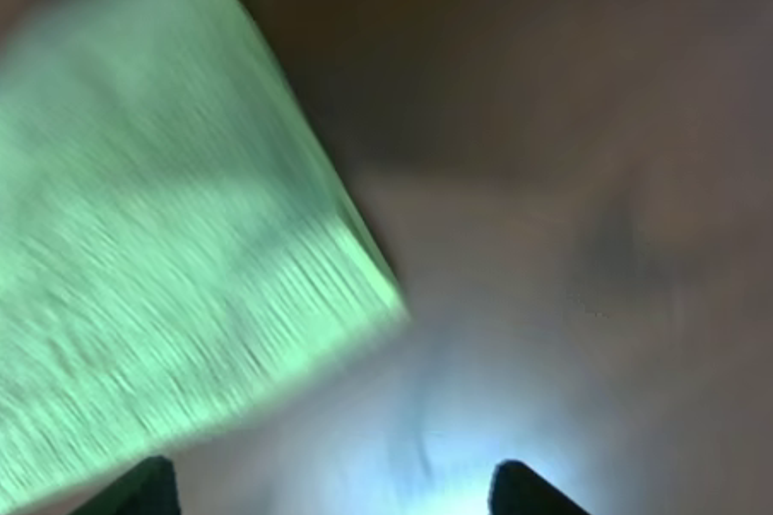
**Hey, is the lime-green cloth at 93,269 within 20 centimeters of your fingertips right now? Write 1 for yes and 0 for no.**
1

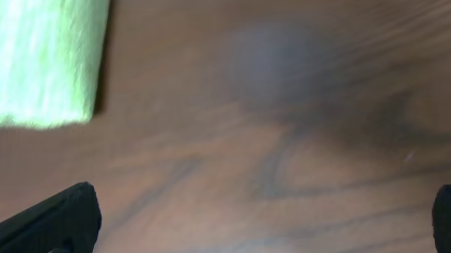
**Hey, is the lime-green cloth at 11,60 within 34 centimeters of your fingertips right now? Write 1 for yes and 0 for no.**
1

